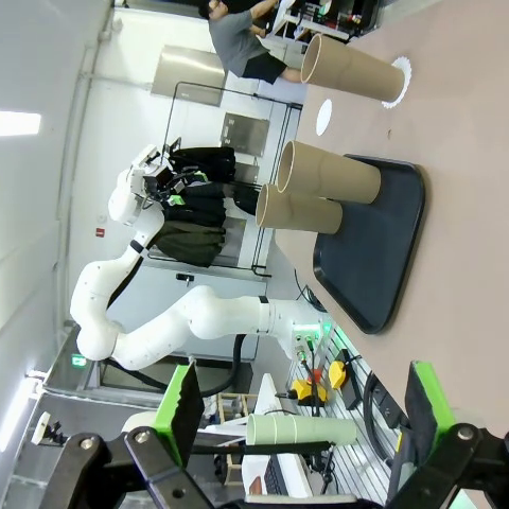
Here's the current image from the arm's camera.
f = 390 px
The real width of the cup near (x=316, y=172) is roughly 6.9 cm.
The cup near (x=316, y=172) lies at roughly 57.1 cm from the camera.
